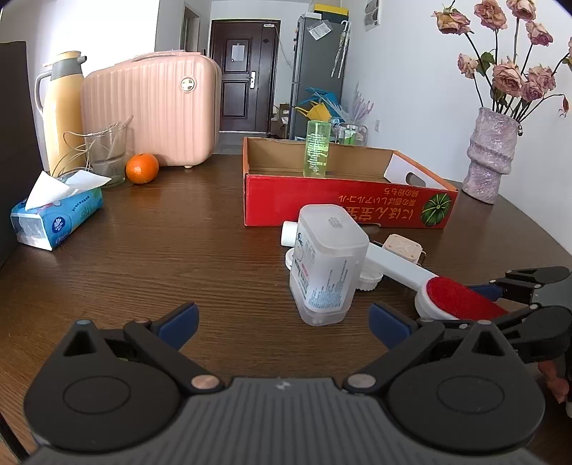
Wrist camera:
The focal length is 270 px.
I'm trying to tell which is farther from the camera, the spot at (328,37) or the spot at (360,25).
The spot at (328,37).
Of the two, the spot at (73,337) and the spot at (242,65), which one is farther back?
The spot at (242,65).
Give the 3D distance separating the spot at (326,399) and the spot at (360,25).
9.6 ft.
